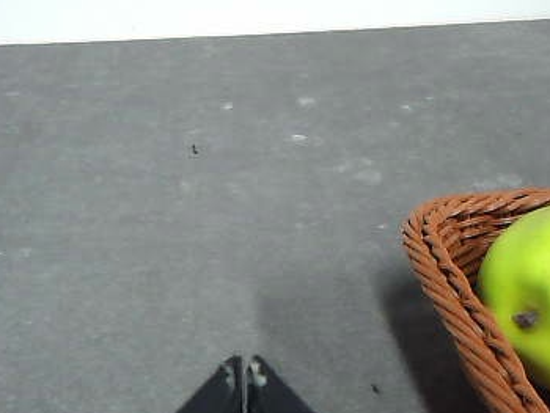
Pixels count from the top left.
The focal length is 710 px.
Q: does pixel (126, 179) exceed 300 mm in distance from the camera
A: Yes
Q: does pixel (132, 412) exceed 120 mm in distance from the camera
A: Yes
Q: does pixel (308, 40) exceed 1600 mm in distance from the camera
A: No
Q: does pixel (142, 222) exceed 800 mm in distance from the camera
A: No
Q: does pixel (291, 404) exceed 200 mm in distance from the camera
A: No
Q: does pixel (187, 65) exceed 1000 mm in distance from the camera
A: No
